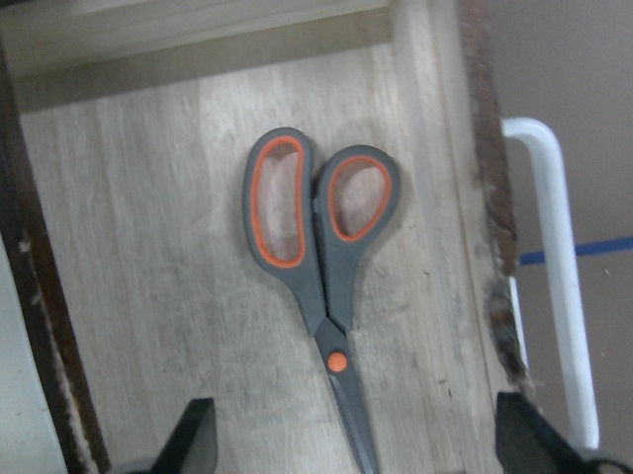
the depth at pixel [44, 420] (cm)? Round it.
approx. 15 cm
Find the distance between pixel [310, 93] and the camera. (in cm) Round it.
approx. 23 cm
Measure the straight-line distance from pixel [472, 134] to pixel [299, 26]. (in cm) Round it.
approx. 11 cm
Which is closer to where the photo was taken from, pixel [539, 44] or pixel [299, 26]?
pixel [299, 26]
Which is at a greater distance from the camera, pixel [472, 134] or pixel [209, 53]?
pixel [209, 53]
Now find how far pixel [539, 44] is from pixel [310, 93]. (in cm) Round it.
approx. 21 cm
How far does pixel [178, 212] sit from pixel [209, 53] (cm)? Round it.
approx. 8 cm
